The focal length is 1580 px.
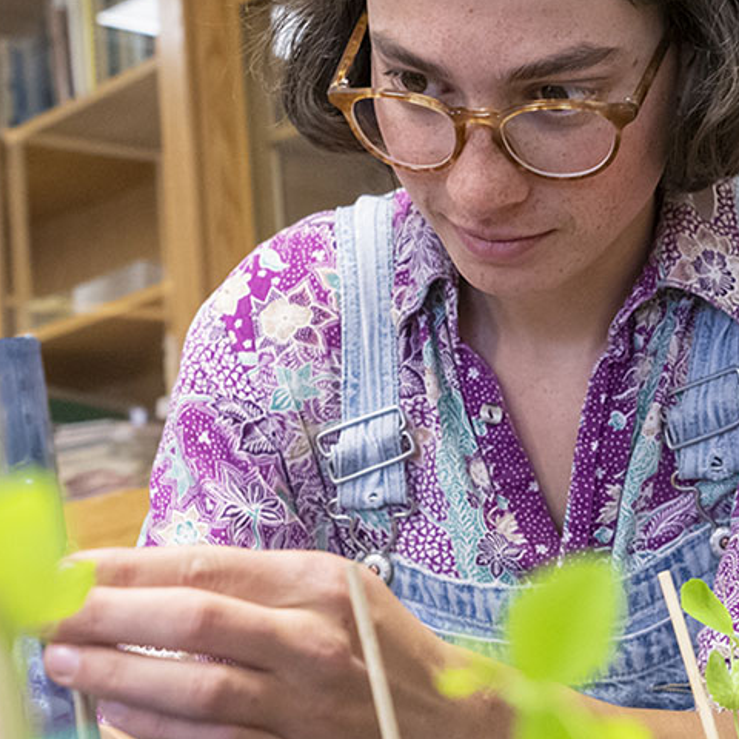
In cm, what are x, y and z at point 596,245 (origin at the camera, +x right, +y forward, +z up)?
(12, 85, 7)

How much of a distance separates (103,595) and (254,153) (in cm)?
201

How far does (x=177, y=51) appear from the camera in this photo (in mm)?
2443

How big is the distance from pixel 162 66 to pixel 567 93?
5.71ft

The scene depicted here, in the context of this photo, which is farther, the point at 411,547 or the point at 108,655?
the point at 411,547

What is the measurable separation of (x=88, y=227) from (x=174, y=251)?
8.7 inches

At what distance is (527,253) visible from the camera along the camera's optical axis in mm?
832

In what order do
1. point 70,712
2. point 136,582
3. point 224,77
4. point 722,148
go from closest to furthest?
point 70,712 < point 136,582 < point 722,148 < point 224,77

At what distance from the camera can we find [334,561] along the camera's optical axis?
0.56m

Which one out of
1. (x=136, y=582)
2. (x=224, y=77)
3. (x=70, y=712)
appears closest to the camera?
(x=70, y=712)

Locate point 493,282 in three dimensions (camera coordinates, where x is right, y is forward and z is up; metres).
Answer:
(0.07, 0.85, 0.05)

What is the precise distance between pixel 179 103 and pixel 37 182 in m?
0.38

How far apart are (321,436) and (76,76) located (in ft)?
5.92

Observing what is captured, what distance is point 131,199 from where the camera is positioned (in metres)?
2.50

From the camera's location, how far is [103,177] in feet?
8.42

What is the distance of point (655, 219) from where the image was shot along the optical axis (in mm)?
988

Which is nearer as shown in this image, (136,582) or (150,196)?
(136,582)

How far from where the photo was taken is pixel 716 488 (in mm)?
932

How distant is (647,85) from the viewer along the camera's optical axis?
834 mm

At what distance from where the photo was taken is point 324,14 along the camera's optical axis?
1009mm

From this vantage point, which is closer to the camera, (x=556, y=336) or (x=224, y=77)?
(x=556, y=336)

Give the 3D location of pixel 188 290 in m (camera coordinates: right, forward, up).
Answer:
(-0.27, 2.38, 0.12)

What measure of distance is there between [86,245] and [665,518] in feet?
5.71
